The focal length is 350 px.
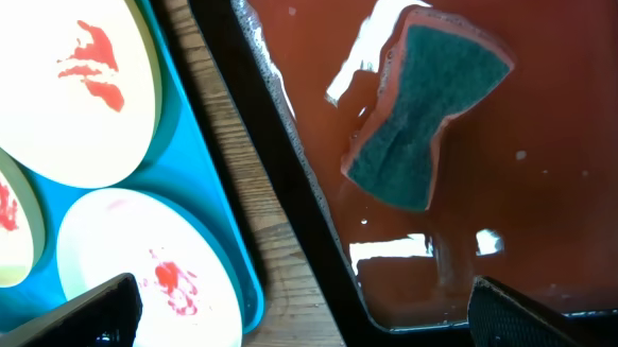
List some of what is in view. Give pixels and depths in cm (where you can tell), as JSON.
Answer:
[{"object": "pale green plate", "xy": [62, 79], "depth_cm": 24.6}, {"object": "pale blue plate", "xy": [141, 275]}, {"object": "green-and-pink sponge", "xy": [428, 116], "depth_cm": 16.5}]

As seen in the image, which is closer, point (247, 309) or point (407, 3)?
point (407, 3)

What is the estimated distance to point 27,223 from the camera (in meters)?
0.308

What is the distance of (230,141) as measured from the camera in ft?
0.778

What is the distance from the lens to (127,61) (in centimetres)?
22.2

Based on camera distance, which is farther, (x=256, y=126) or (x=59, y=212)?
(x=59, y=212)

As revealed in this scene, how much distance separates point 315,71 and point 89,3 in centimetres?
15.1

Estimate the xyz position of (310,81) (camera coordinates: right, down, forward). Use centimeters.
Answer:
(0.1, -5.4, 20.0)

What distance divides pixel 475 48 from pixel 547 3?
0.043 meters

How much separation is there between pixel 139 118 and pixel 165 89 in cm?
2.9

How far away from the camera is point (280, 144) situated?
20.8 centimetres

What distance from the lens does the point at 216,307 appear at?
0.905 ft

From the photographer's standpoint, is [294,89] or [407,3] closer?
[407,3]

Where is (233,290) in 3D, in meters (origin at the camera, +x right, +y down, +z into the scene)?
(-0.053, 0.081, 0.240)

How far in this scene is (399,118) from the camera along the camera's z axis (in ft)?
0.569

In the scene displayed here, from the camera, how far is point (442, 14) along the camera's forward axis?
6.69 inches

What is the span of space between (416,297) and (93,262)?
27.8 centimetres

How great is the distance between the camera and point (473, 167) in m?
0.191
